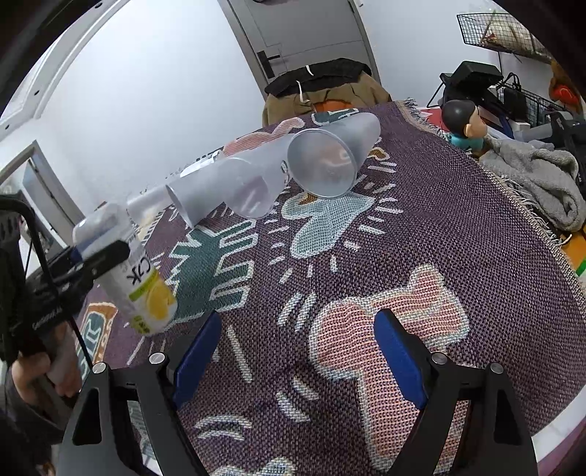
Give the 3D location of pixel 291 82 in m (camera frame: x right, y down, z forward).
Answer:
(-0.024, -0.796, 0.839)

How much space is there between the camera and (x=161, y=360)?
6.8 centimetres

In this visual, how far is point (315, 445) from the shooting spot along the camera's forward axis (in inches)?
4.03

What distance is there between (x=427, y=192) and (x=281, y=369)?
0.226m

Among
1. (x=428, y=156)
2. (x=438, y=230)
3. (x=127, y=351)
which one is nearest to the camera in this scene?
(x=438, y=230)

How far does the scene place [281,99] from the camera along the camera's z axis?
2.858 ft

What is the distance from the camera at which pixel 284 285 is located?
19.9 cm

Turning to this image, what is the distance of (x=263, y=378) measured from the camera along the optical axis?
147 mm

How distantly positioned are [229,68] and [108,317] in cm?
174.2

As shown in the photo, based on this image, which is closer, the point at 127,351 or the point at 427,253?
the point at 427,253

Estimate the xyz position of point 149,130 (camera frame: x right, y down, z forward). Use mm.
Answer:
(-1283, -1056, 1446)

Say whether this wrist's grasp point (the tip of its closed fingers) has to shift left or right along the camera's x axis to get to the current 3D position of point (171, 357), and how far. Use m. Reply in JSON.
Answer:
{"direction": "left", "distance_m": 0.050}

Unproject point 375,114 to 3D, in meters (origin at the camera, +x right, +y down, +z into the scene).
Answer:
(0.169, -0.293, 0.397)

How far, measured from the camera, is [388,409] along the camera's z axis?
0.343ft

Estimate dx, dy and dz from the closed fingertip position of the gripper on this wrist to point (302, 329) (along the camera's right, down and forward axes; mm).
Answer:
(3, 22, 34)

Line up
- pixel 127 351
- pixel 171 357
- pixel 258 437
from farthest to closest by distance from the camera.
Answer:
pixel 127 351 > pixel 258 437 > pixel 171 357

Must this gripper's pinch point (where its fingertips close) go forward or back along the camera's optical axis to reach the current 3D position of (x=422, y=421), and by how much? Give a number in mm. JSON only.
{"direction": "back", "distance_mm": 86}

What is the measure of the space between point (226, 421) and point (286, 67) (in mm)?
1828

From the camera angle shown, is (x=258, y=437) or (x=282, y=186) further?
(x=282, y=186)

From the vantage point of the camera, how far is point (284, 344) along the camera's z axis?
0.161 metres

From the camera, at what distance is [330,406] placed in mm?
119

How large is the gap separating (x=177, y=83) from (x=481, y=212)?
1.985m

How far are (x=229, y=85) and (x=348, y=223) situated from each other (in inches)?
67.67

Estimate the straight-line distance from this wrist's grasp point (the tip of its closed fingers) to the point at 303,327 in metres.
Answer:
0.041

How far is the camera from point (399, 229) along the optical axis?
7.58 inches

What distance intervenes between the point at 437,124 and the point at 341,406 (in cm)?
48.5

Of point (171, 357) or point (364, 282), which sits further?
point (364, 282)
